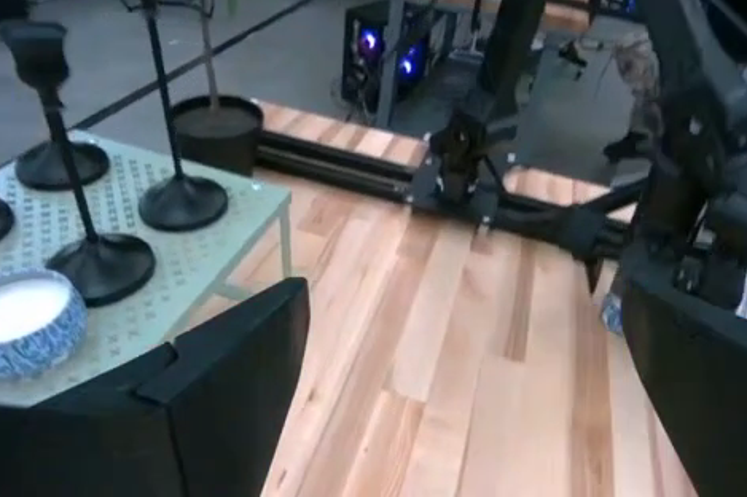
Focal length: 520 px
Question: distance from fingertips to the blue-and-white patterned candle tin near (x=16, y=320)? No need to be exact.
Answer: Approximately 12 in.

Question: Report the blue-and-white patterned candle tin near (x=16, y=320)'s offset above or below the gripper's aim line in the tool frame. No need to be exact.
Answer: 4 in down.

